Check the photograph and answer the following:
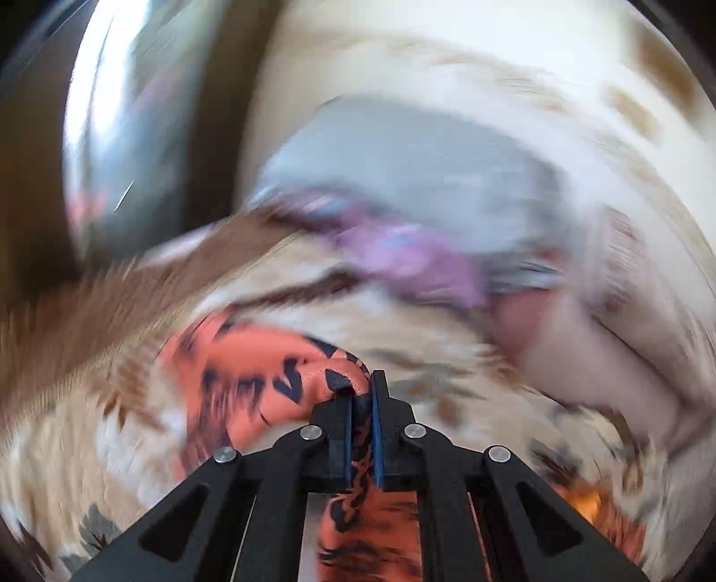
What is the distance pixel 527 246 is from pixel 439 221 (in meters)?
0.173

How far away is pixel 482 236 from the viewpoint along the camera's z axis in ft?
1.358

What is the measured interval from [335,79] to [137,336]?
0.840 m

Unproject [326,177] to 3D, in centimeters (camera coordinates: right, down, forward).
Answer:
(-6.0, -25.4, 49.7)

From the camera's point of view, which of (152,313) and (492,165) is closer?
(152,313)

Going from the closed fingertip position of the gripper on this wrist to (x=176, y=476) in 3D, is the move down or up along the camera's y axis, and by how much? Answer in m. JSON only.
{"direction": "down", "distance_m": 0.104}

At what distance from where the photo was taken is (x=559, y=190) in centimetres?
50.9

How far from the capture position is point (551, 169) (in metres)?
0.502

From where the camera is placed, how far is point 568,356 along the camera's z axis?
1.310ft

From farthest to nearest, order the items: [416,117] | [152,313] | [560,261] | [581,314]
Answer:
[416,117] → [560,261] → [581,314] → [152,313]

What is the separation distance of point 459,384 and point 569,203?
0.572 meters

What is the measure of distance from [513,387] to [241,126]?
98.7 cm

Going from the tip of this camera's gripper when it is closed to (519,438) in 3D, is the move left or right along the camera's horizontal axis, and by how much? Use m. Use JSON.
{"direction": "right", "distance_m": 0.222}

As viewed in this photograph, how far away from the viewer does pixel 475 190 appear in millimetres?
442

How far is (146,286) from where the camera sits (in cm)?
30.6

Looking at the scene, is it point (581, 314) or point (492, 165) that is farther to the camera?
point (492, 165)

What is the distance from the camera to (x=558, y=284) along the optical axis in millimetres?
410

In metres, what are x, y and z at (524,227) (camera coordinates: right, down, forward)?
(0.308, -0.147, 0.422)

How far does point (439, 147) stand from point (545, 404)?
1.769 ft

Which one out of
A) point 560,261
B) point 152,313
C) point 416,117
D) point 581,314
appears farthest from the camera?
point 416,117

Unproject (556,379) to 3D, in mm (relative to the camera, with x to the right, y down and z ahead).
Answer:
(384, 139, 414)

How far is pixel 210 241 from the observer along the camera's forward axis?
42.2 cm

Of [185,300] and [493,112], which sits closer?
[185,300]

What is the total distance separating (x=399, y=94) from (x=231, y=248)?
0.605m

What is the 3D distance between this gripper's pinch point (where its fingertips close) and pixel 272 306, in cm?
25.6

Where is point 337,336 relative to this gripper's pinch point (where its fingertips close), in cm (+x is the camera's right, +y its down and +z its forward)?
(-2.4, 0.3, 21.8)

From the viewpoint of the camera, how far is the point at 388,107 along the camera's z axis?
578 mm
